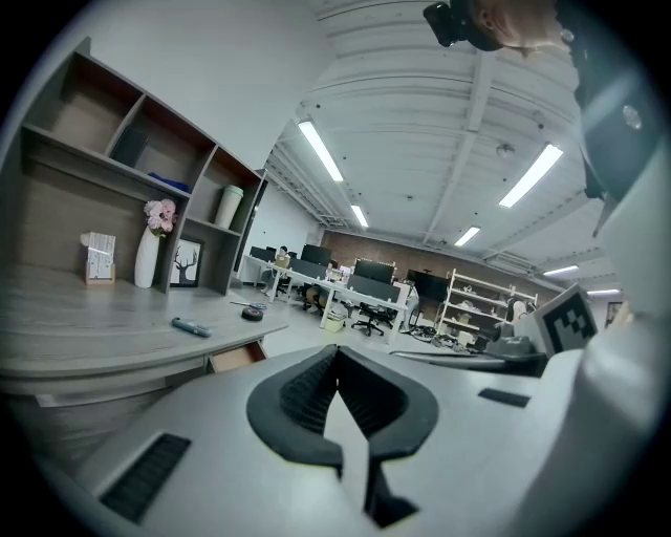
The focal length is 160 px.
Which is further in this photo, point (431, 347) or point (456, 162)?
point (431, 347)

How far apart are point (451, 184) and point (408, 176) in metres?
0.759

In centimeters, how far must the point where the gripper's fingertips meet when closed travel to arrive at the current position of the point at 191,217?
61.1

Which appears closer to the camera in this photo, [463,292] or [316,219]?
[463,292]

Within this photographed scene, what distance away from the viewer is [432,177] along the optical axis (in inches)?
86.14

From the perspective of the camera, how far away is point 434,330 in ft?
11.781

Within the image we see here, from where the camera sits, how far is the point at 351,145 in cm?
208.1

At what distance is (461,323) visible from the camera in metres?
3.573

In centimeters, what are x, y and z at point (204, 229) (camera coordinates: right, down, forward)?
(-56.0, -17.5, 56.9)

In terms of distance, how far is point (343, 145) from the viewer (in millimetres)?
2119

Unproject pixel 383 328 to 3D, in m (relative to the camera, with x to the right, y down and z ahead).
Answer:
(1.144, 1.383, 3.458)

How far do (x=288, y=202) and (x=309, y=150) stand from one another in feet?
7.116

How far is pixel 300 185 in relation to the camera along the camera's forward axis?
375.5cm

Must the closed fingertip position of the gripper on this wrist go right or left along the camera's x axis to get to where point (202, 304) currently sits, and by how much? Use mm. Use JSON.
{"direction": "left", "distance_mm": 456}

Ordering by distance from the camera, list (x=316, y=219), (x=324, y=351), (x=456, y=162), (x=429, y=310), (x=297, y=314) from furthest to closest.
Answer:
(x=316, y=219)
(x=429, y=310)
(x=297, y=314)
(x=456, y=162)
(x=324, y=351)

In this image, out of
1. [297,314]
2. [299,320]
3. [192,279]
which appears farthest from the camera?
[297,314]

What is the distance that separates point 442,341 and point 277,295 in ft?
13.907

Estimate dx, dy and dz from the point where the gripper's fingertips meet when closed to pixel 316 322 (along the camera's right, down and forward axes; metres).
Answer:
(-0.329, 0.919, 2.683)

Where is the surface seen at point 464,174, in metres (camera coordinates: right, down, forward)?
(1.996, -1.442, 1.792)

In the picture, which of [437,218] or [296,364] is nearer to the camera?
[296,364]

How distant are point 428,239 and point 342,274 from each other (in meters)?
3.471

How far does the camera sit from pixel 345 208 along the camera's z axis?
4.350 meters

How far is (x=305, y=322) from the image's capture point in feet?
8.588

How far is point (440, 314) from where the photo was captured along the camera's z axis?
13.320 ft

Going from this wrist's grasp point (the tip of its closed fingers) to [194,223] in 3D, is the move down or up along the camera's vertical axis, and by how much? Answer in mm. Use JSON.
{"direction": "up", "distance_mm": 241}

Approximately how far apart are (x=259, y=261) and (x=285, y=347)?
7.131 ft

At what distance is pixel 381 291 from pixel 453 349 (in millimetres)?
2664
